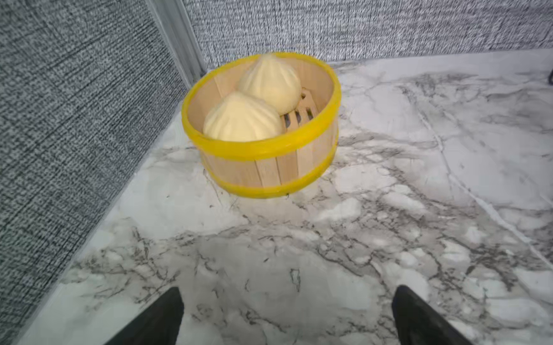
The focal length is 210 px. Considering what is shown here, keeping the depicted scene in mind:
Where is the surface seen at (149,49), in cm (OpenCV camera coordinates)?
(-21.7, -19.7, 37.9)

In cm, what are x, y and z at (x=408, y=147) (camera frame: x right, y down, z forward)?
(14.4, -2.6, 22.7)

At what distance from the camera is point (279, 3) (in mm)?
377

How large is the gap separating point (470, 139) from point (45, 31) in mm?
472

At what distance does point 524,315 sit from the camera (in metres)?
0.127

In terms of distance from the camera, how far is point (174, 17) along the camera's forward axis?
403mm

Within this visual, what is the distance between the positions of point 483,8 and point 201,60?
0.503 metres

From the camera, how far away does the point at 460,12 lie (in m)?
0.336

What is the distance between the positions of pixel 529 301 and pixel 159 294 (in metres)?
0.265

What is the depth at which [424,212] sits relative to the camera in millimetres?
179

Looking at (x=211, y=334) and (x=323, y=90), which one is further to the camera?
(x=323, y=90)

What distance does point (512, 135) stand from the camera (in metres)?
0.216

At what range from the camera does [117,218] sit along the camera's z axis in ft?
0.751

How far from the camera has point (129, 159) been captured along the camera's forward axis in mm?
345

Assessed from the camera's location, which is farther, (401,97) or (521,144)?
(401,97)

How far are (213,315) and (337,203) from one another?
13.4 cm

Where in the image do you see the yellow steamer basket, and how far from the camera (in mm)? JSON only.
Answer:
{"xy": [261, 154], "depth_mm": 172}

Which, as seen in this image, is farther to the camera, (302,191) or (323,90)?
(323,90)
